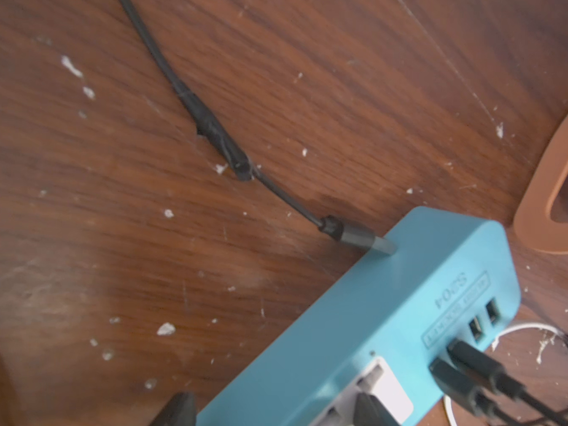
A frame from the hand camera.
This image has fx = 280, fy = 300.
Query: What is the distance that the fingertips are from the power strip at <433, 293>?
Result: ~6.3 centimeters.
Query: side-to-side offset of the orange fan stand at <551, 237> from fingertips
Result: Right by 13.5 centimeters.
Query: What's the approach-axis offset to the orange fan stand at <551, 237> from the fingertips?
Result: ~5.8 centimeters.
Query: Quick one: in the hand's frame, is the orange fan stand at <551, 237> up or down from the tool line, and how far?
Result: Up by 2.3 centimeters.
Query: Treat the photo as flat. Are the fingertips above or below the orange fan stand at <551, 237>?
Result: Below.
